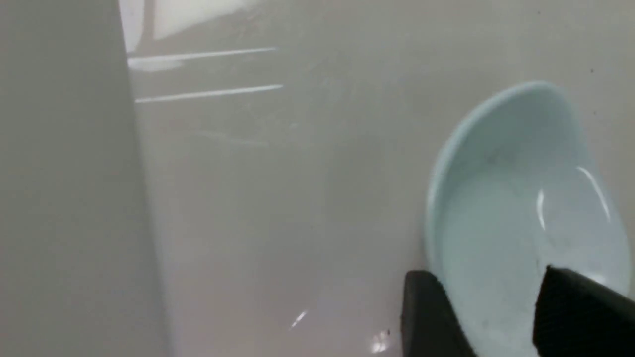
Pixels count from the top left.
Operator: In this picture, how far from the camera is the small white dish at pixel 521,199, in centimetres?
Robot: 21.9 cm.
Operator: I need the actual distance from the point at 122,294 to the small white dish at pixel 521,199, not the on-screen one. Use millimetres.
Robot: 186 mm.
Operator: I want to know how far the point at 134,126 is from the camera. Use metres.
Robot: 0.197 m.
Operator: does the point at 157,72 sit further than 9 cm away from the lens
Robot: Yes.
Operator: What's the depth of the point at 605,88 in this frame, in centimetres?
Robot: 24.1 cm.
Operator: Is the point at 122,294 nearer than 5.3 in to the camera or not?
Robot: No.
